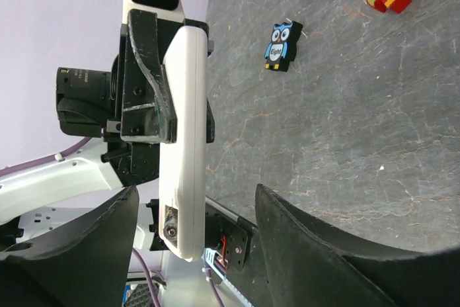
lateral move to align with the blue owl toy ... 12.5 centimeters right
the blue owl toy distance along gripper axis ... 31.3 centimeters
